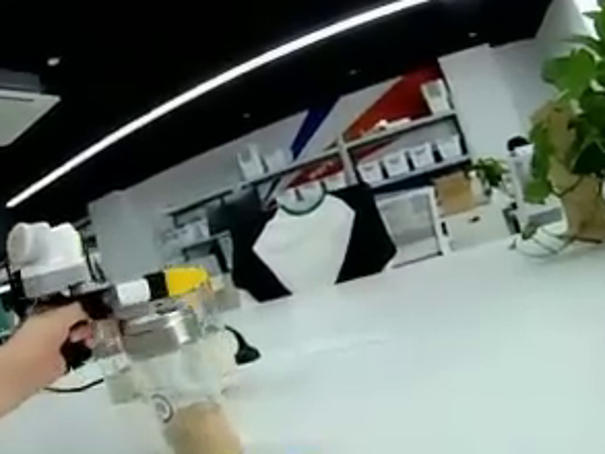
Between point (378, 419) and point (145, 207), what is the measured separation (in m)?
5.448

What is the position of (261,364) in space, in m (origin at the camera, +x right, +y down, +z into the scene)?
(-0.053, 0.182, 0.556)

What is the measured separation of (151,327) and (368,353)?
0.274m

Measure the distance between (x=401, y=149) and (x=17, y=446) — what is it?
5.027m

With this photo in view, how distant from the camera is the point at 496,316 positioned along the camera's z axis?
0.446 meters

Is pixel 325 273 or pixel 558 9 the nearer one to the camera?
pixel 325 273

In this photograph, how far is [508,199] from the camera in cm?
275.7

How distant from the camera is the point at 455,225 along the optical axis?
2.692 metres

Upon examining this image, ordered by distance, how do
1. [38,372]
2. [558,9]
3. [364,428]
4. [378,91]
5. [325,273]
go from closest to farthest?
[364,428]
[38,372]
[325,273]
[558,9]
[378,91]

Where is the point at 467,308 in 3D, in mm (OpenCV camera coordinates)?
(212, 100, 521)

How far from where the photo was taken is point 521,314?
0.425 metres

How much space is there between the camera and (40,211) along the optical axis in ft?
16.595

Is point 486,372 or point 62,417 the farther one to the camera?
point 62,417

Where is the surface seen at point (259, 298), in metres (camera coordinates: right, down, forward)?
(-0.125, 0.206, 1.250)

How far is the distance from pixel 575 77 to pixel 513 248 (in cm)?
40.6

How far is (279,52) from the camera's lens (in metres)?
3.757

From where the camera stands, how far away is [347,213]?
123.1 centimetres

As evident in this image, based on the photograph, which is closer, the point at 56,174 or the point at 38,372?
the point at 38,372

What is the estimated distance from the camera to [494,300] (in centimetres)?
51.2

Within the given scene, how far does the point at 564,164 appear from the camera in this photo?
0.574 meters

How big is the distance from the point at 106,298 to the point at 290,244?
2.990ft

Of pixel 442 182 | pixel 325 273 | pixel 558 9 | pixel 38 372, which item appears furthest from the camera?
pixel 558 9

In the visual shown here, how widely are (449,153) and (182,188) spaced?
3.273 m
